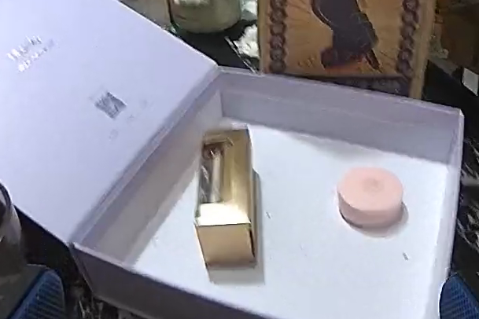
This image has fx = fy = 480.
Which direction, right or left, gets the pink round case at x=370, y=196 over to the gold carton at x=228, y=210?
Left.
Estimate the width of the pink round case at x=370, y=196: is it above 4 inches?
Nope.
